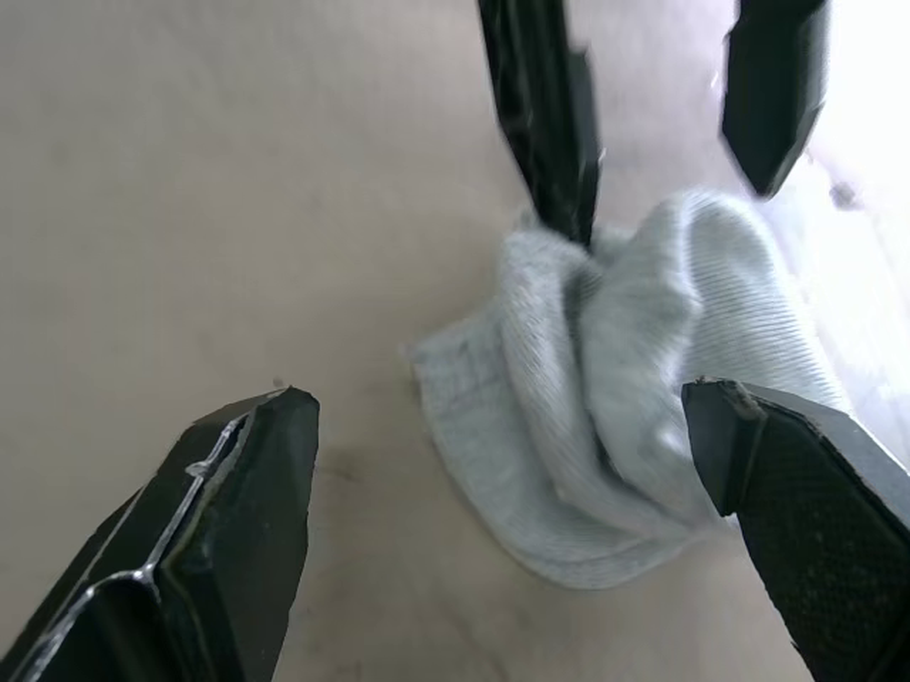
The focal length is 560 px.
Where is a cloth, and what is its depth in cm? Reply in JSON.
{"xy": [550, 401], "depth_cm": 11.2}
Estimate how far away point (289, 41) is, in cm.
15.3
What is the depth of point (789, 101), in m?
0.134
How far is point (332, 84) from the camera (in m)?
0.153
